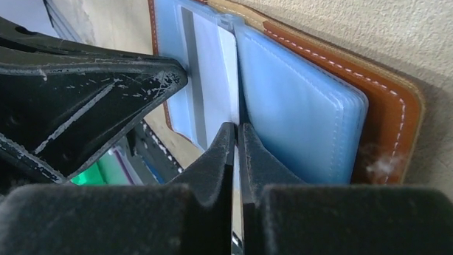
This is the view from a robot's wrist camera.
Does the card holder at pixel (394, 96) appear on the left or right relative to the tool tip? Right
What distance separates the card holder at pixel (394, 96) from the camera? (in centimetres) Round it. 8 centimeters
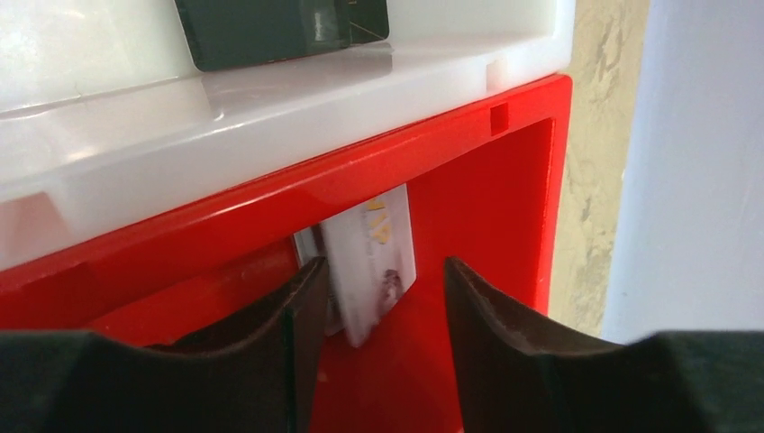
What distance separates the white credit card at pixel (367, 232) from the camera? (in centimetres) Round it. 16 centimeters
